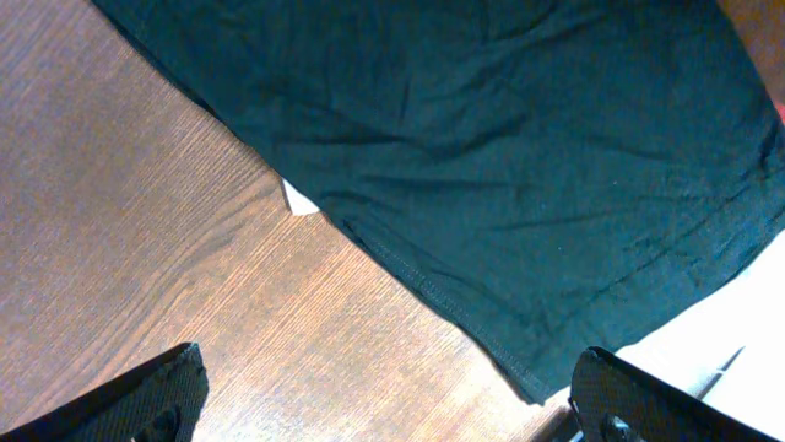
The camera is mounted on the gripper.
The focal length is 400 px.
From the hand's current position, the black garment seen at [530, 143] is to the right.
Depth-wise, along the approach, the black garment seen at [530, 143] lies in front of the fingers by 231 mm.
